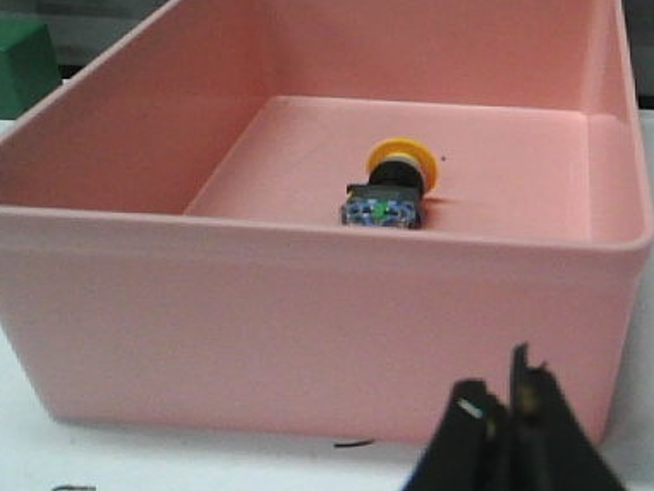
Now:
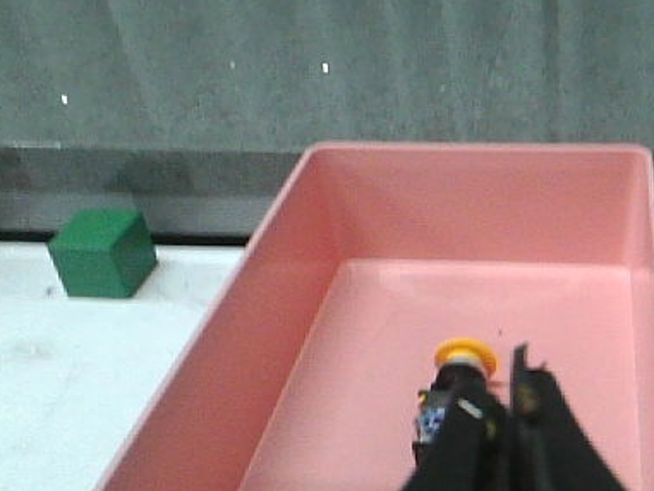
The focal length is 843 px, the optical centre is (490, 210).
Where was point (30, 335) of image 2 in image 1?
out of view
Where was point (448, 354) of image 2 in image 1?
[383, 155]
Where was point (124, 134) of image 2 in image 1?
out of view
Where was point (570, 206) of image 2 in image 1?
[527, 32]
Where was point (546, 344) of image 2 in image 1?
[495, 168]
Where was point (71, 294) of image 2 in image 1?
out of view
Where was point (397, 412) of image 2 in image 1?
[325, 219]
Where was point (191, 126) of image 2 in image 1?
out of view
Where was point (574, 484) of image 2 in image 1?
on the gripper
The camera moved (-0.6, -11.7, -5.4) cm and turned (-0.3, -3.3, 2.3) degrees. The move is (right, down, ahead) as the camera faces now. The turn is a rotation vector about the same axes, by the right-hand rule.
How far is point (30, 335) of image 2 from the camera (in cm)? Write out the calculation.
In image 1: out of view, so can't triangulate
Depth ≈ 59.2 cm
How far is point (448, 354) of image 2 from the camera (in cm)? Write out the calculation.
In image 1: (383, 155)
Lens distortion: small
Corrected for the turn = (383, 155) rotated by (0.3, 3.3, -2.3) degrees = (430, 154)
Parallax in y = 154 - 354 = -200 px
Pixels from centre = 154 - 210 = -56 px
Depth = (focal length · move down - pixels from centre · move ahead) / parallax = (843 · (-11.7) - (-56) · (-5.4)) / (-200) = (-9863.1 - 302.4) / (-200) = -10165.5 / (-200) = 50.8 cm
